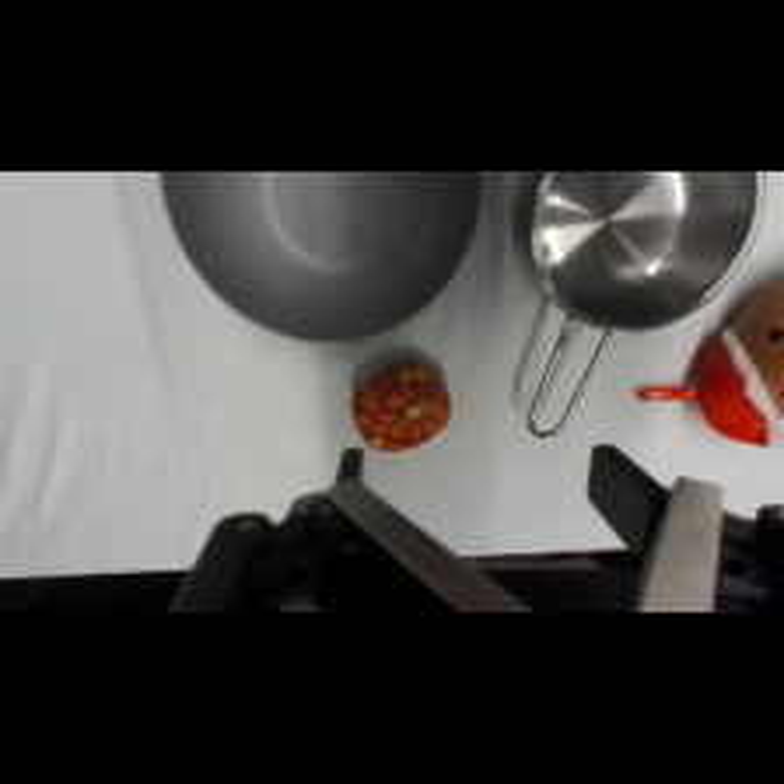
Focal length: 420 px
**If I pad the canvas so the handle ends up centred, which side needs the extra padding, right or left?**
Right

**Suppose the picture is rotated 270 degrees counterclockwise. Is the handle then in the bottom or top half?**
Bottom

